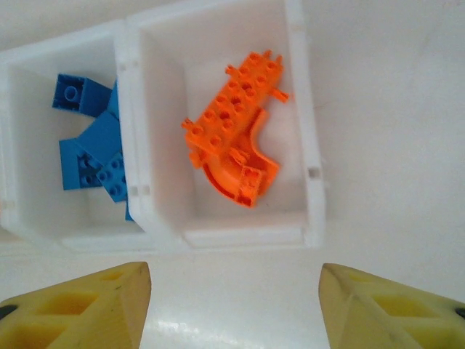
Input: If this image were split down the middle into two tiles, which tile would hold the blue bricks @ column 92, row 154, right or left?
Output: left
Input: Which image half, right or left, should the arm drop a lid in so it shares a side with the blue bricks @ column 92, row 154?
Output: left
